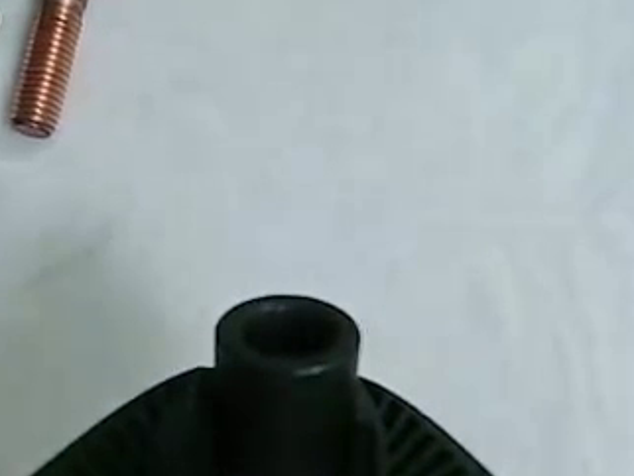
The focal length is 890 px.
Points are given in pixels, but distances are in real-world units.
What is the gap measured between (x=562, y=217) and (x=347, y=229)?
0.048 metres

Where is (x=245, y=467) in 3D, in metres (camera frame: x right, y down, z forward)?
(-0.010, 0.032, 0.123)

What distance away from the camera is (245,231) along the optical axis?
188mm

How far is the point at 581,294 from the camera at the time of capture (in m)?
0.192

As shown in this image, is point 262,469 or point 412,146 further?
point 412,146

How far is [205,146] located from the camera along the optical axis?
19.3 centimetres

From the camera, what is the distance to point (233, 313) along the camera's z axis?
12.6cm

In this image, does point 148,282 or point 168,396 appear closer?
point 168,396

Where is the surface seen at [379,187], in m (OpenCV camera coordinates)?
(0.013, -0.011, 0.194)

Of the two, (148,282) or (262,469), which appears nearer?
(262,469)

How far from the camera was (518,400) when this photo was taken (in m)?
0.184

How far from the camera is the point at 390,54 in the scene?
0.203 m

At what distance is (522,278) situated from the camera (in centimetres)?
19.1

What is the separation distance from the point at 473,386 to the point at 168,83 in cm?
9.3

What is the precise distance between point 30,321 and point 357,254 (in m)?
0.069

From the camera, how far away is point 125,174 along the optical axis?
0.621 feet

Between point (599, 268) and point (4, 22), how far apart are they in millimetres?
140

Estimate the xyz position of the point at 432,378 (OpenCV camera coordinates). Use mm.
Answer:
(24, 29, 184)

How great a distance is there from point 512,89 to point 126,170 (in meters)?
0.088

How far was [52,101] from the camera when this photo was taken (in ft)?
0.611

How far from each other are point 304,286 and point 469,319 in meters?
0.036
